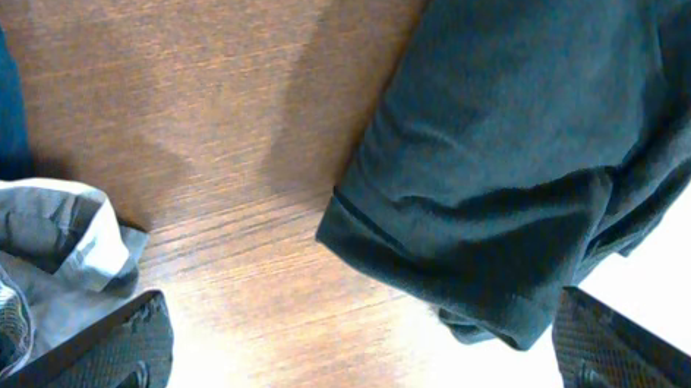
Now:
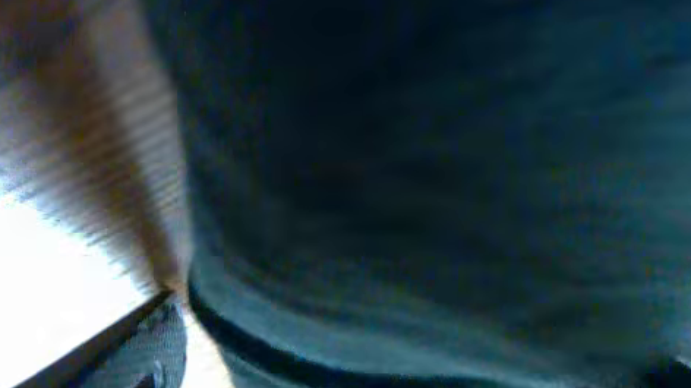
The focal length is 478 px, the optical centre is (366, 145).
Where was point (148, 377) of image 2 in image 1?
on the gripper
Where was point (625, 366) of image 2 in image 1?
on the gripper
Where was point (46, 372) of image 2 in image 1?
on the gripper
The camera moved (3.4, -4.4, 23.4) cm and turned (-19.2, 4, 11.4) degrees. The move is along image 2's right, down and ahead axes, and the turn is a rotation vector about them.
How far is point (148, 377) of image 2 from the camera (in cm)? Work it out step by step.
In image 1: it moves with the camera, so can't triangulate
Depth: about 8.1 cm
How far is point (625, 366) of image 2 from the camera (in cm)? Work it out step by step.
In image 1: it moves with the camera, so can't triangulate
Depth: about 6.7 cm
